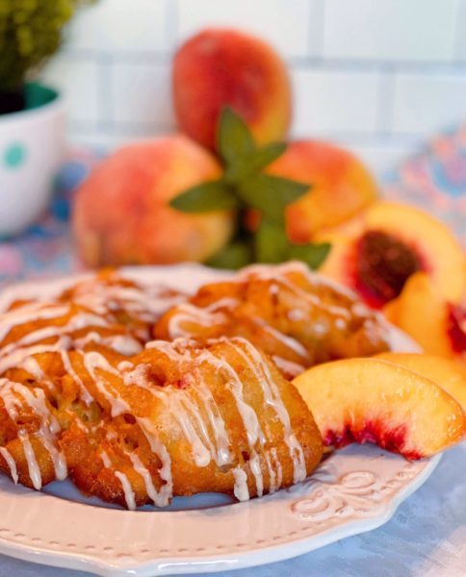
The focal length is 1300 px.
How wide must the gripper open to fit around the mint sprig near (x=247, y=198)?
=> 7.7cm.
how long the peach fritter near (x=281, y=316) in real life
=> 8.8cm.
Any idea how far the mint sprig near (x=247, y=198) is from the peach fritter near (x=281, y=316)?
=> 14.0cm.
